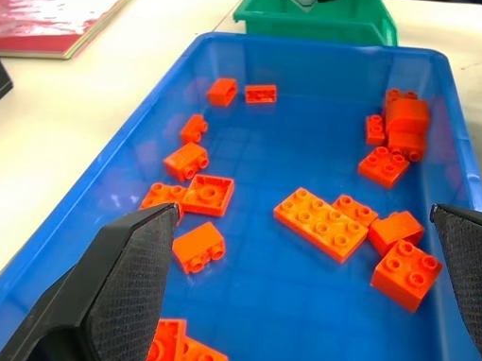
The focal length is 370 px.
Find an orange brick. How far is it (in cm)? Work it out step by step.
Position in the image: (304, 213)
Edge pixels: (286, 199), (356, 247)
Size in the image = sqrt((356 - 286)**2 + (247 - 199)**2) = 85 px
Real size ~ 5.8 cm
Distance from the camera = focal length * real size / size in the image = 370 * 5.8 / 85 = 25.2 cm
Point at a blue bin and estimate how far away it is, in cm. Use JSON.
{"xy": [313, 339], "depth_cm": 20.7}
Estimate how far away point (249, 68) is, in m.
0.372
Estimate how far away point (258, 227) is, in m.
0.261
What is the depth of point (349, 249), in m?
0.238
